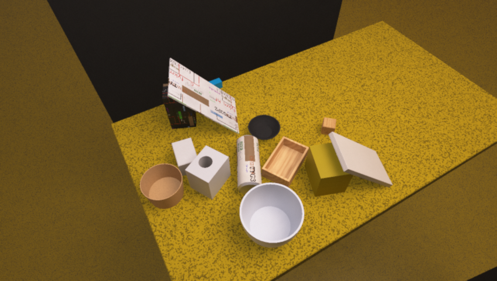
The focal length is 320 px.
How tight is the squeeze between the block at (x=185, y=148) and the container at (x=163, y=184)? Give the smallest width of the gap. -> About 8 millimetres
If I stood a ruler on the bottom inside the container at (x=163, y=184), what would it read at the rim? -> About 47 millimetres
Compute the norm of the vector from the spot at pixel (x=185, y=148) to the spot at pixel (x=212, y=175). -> About 120 millimetres
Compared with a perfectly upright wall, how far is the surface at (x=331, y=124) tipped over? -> About 88°
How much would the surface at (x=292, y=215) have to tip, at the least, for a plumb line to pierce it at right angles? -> About 70°
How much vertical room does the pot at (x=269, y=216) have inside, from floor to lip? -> About 69 millimetres
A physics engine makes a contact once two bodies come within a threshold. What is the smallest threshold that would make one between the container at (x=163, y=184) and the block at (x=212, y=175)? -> About 10 millimetres
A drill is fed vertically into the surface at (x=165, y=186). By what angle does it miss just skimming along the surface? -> About 90°
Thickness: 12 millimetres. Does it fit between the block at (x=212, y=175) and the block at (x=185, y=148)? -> No
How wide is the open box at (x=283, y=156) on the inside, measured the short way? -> About 59 millimetres
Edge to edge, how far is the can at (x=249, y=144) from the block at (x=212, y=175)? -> About 16 millimetres
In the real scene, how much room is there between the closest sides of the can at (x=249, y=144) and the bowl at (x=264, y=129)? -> About 10 millimetres
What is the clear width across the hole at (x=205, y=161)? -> About 30 millimetres
